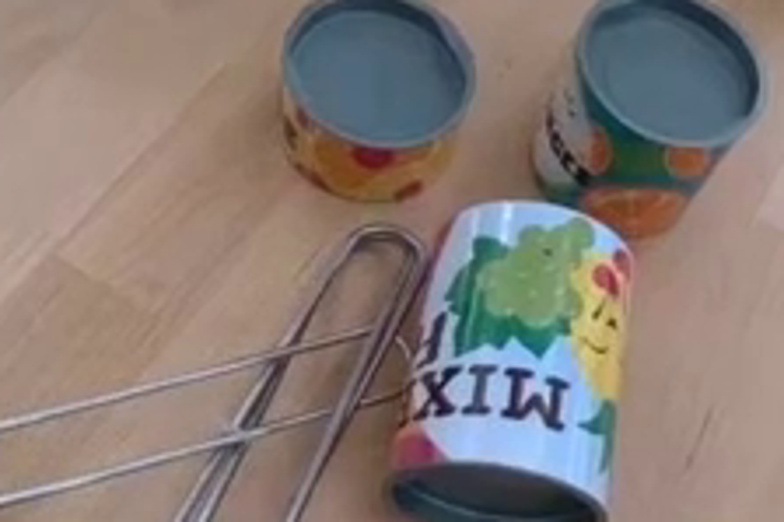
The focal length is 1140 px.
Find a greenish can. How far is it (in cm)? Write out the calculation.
Position in the image: (656, 99)
Opposite edges: (571, 71), (728, 149)
Span in the image = √((728 - 571)² + (149 - 71)²) = 175 px
Actual span ≈ 5.6 cm
Depth = focal length · actual span / span in the image = 1140 · 5.6 / 175 = 36.5 cm
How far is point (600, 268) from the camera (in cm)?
32.7
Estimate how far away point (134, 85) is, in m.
0.387
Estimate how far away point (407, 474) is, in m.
0.311
